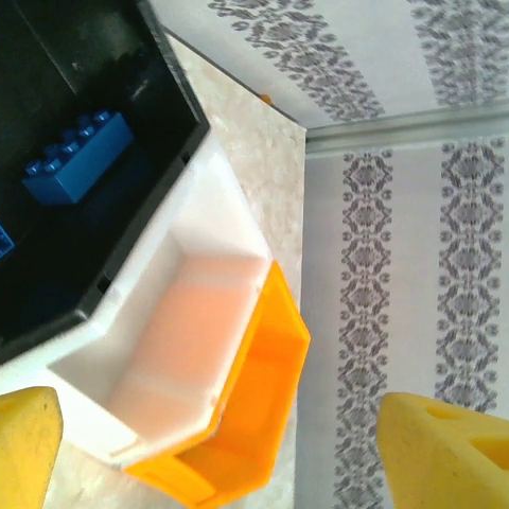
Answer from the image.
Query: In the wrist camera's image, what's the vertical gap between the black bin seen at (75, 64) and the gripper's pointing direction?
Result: 0.068 meters up
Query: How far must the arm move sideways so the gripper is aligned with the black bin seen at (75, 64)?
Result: 0.085 meters left
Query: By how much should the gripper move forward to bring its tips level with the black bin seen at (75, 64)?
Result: 0.197 meters
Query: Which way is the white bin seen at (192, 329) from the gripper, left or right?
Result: left
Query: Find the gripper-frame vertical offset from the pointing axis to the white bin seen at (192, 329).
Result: 0.109 meters down
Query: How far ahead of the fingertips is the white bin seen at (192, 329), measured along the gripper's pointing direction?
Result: 0.183 meters
